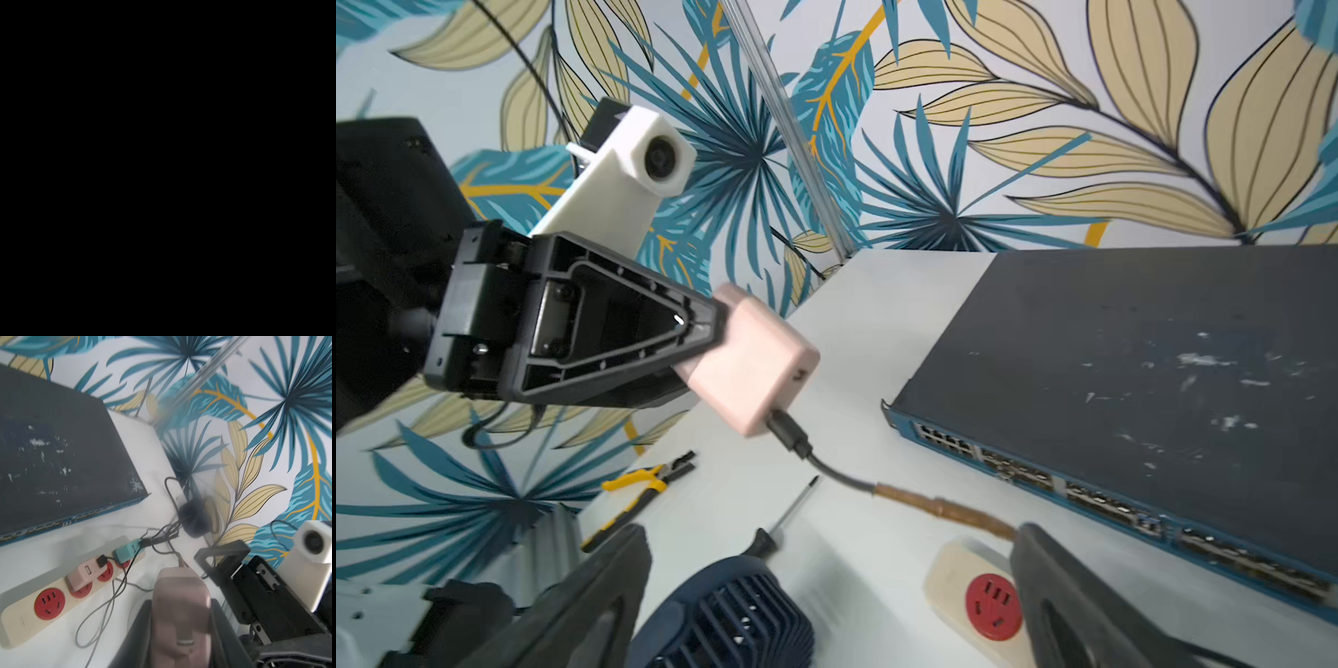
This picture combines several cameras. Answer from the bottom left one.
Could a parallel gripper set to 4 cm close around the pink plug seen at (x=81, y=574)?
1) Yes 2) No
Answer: 1
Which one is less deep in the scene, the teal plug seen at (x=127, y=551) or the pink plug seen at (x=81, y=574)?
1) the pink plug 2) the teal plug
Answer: 1
